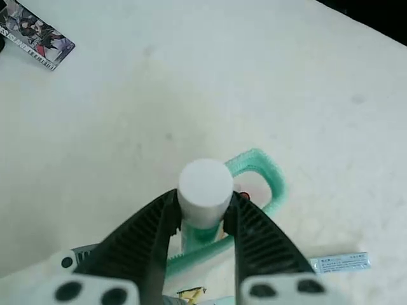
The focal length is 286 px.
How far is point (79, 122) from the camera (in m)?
0.381
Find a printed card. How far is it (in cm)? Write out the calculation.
Pixel: (38, 38)
Opposite edges: (21, 48), (41, 20)
Size in pixels = sqrt((41 - 21)^2 + (48 - 20)^2) = 34 px
Real size: about 4.9 cm
Distance = focal length * real size / size in pixels = 286 * 4.9 / 34 = 41.2 cm
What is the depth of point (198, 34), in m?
0.411
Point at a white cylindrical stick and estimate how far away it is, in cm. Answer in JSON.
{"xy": [205, 183], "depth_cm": 11.8}
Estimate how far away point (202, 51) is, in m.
0.403
